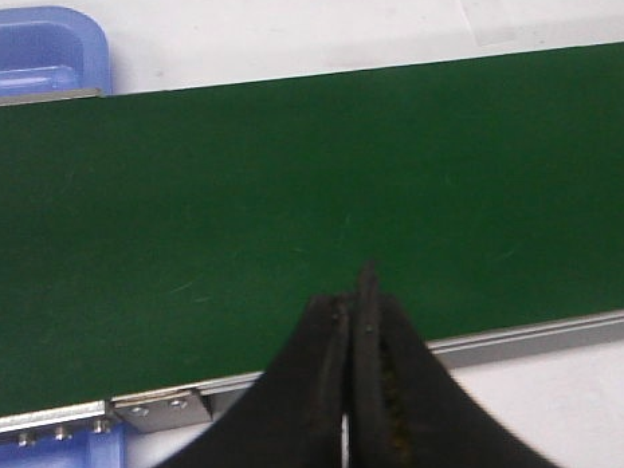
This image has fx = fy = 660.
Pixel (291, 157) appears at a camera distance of 32.3 cm.
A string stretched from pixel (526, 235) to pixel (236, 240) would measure 13.7 cm.
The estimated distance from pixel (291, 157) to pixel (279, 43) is 13.5 cm.
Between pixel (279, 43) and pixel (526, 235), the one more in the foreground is pixel (526, 235).
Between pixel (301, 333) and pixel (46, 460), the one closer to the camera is pixel (301, 333).
